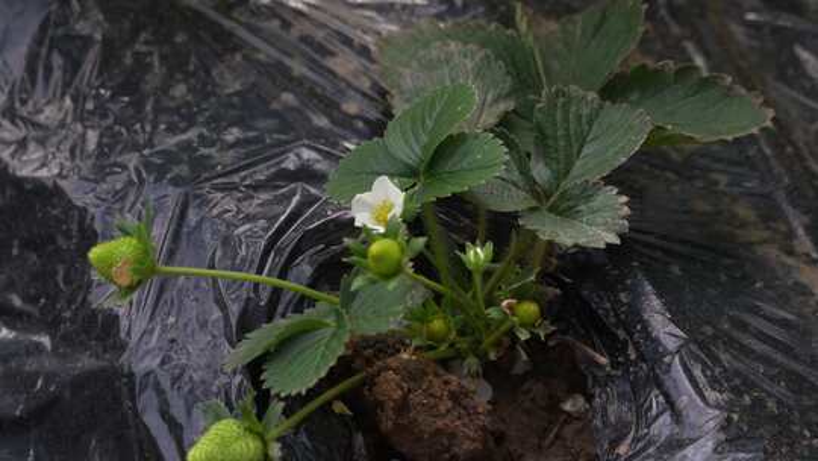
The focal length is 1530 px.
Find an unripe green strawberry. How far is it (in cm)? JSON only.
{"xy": [123, 261], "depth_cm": 61.6}
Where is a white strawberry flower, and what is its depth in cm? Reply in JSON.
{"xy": [377, 205], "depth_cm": 64.1}
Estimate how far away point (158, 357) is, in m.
0.684
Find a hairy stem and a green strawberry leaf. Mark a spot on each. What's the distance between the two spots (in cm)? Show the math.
Hairy stem: at (246, 279), depth ≈ 63.6 cm
Green strawberry leaf: at (423, 152), depth ≈ 66.6 cm
Difference in the image plane ≈ 9.2 cm
Depth difference = 66.6 − 63.6 = 3.0 cm
Total distance = √(difference in the image plane² + depth difference²) = √(9.2² + 3.0²) = 9.7 cm
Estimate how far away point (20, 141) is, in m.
0.801
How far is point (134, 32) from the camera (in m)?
0.843
